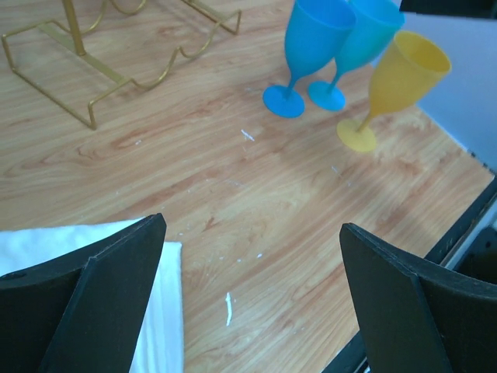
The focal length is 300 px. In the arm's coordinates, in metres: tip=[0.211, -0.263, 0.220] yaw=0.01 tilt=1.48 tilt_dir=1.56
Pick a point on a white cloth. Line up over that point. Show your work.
White cloth: at (26, 248)
Spot straight below the gripper: (205, 315)
Gap right in the picture ≈ -0.181 m
Gap up in the picture ≈ 0.042 m
Picture right, in the arm's axes = (cos(yaw), sin(yaw)) = (cos(0.01), sin(0.01)) = (1.000, 0.010)
Picture up, in the arm's axes = (-sin(yaw), cos(yaw)) = (-0.010, 1.000)
Move = gap right × picture right + gap up × picture up = -0.181 × (1.000, 0.010) + 0.042 × (-0.010, 1.000) = (-0.181, 0.040) m
New position = tip + move = (0.211, -0.263) + (-0.181, 0.040) = (0.030, -0.223) m
Distance to move = √((-0.181)² + 0.040²) = 0.185 m
Already lined up (within 0.02 m)? 0.185 ≥ 0.02, so no
